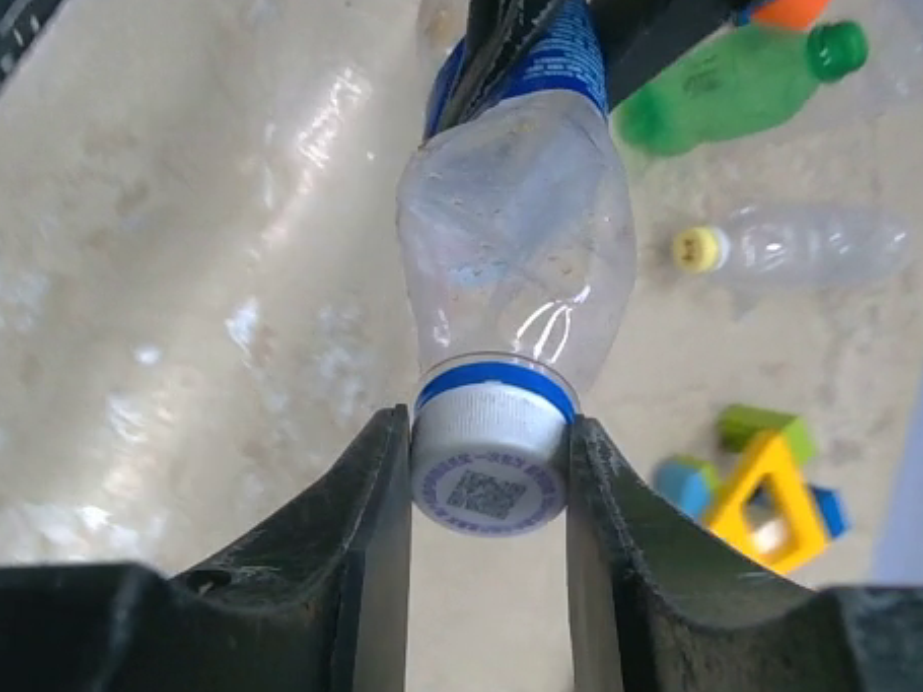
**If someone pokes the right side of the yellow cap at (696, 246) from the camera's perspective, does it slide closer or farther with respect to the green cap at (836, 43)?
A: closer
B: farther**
B

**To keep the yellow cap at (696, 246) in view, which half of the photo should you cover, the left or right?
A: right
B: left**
B

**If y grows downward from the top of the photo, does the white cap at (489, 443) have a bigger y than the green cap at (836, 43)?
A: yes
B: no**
A

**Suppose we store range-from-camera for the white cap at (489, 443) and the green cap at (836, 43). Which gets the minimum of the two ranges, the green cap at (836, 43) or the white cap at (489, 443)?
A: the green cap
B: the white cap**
B

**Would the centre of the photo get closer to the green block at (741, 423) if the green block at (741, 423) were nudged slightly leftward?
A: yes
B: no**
A

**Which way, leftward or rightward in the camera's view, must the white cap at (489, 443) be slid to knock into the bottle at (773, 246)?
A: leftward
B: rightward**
B

